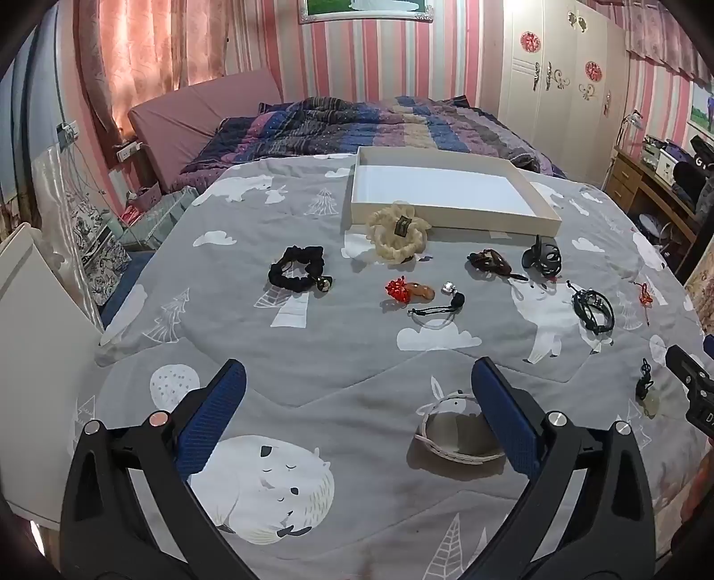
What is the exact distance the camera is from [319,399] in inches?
8.30

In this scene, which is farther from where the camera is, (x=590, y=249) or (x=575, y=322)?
(x=590, y=249)

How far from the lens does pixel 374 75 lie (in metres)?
2.29

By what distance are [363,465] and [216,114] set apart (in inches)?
85.66

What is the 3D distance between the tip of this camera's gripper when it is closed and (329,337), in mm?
126

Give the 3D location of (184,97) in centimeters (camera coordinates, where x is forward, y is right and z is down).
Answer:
(120.6, -111.0, -121.0)

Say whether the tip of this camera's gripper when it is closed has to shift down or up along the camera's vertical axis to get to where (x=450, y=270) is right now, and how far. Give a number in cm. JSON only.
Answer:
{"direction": "up", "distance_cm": 5.2}

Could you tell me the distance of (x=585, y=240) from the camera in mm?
358

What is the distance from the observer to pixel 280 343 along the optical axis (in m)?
0.25

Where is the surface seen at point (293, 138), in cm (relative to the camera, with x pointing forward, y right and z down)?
(139.0, -35.8, -83.0)

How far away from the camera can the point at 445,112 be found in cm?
185.3

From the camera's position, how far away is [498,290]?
286 mm

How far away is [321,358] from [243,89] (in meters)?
2.59

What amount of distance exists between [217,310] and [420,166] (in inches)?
18.02

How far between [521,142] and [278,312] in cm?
188.6

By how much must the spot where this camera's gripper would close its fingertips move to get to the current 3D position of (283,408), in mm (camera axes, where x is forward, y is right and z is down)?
(74, -60, 67)

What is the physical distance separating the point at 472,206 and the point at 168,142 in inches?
64.25

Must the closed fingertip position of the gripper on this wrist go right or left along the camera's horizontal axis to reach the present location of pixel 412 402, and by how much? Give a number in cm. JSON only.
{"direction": "right", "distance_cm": 4.6}

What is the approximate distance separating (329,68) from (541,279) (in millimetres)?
3052

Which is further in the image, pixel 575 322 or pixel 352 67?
pixel 352 67

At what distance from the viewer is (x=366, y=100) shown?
2.51 meters

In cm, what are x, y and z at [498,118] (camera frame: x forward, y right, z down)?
(193.8, 129.2, -150.9)

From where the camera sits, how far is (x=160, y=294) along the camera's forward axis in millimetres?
293

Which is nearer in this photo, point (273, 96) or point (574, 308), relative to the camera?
point (574, 308)

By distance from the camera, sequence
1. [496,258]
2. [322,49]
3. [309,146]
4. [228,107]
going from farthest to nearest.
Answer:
[322,49] → [228,107] → [309,146] → [496,258]

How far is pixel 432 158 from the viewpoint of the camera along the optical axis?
50.8 cm

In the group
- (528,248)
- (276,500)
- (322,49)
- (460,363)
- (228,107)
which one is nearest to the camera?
(276,500)
